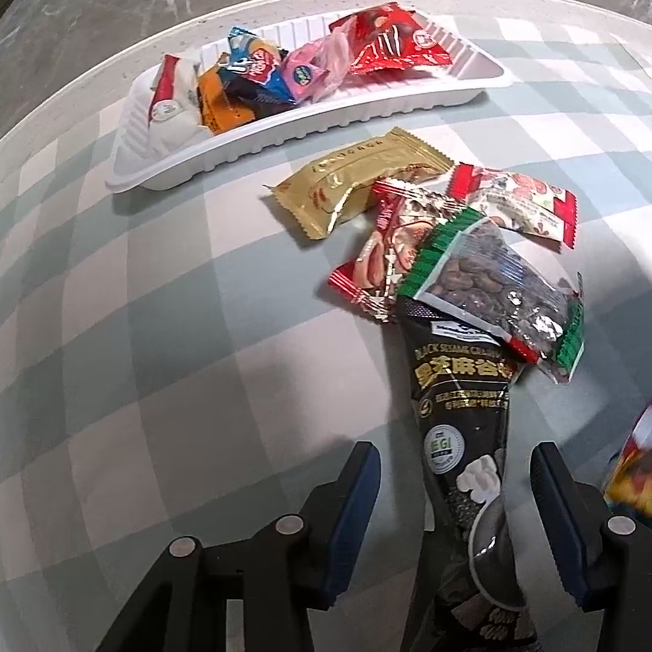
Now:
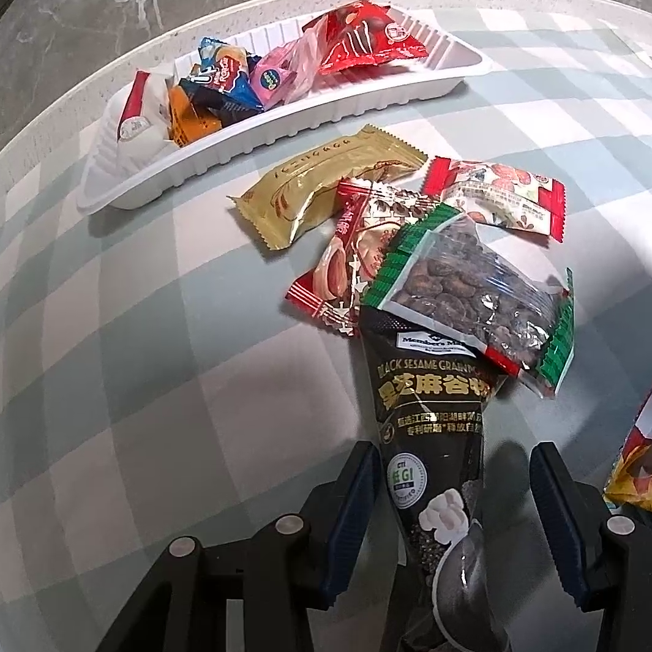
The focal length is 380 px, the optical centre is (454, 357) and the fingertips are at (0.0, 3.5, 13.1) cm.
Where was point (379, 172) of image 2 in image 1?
[409, 174]
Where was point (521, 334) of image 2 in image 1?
[540, 327]
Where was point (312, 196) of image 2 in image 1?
[350, 191]
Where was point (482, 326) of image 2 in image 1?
[507, 318]
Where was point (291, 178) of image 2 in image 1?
[328, 173]
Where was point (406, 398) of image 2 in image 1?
[442, 377]
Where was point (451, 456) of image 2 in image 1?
[483, 428]
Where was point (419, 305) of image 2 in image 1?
[451, 297]
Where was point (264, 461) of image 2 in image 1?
[300, 436]
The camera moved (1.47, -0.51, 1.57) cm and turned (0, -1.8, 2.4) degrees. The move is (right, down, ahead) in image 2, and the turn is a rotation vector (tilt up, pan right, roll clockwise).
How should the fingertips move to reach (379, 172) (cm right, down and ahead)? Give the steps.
In image 1: (409, 174)
Lens distortion: too large to triangulate
Estimated depth ≈ 16.4 cm
Right of the camera ≈ -3.6 cm
Down from the camera ≈ -8.8 cm
Offset = (right, down, depth) - fingertips = (-3.6, -8.8, 16.4) - (0.0, 3.5, 13.1) = (-3.6, -12.3, 3.3) cm
Would the fingertips close on that exact spot? no
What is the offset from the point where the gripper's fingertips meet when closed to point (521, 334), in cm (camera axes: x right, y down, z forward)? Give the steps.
In image 1: (540, 327)
Lens distortion: small
Corrected for the turn = (540, 327) rotated by (0, 1.8, -2.4) degrees = (551, 323)
Shift in x = 551 - 521 = 30 px
Pixels from centre = 551 - 454 = 97 px
Depth = (focal length · move right - pixels from centre · move ahead) / shift = (380 · 1.47 - 97 · 1.57) / 30 = (558.6 - 152.29) / 30 = 406.31 / 30 = 13.5 cm
Right of the camera = (x - centre x) · depth / focal length = (521 - 454) · 13.5 / 380 = 2.4 cm
Down from the camera = (y - centre y) · depth / focal length = (334 - 357) · 13.5 / 380 = -0.8 cm
Offset = (right, down, depth) - fingertips = (2.4, -0.8, 13.5) - (0.0, 3.5, 13.1) = (2.4, -4.3, 0.4) cm
Would the fingertips close on that exact spot? no
